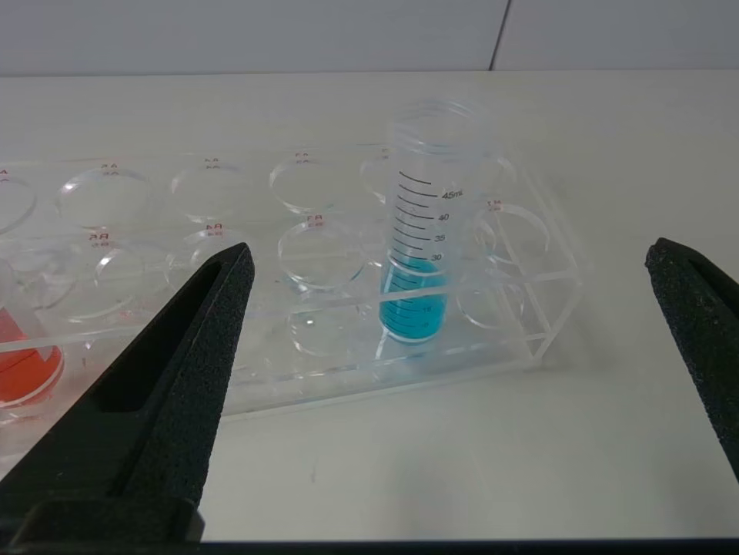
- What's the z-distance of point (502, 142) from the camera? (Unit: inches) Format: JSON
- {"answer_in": 13.6}
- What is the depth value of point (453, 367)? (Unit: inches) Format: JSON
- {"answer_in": 9.4}
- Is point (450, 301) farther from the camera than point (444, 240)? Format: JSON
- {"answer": true}
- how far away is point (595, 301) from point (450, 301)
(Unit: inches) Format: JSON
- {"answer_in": 3.4}
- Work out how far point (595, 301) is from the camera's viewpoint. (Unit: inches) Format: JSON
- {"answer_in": 10.7}
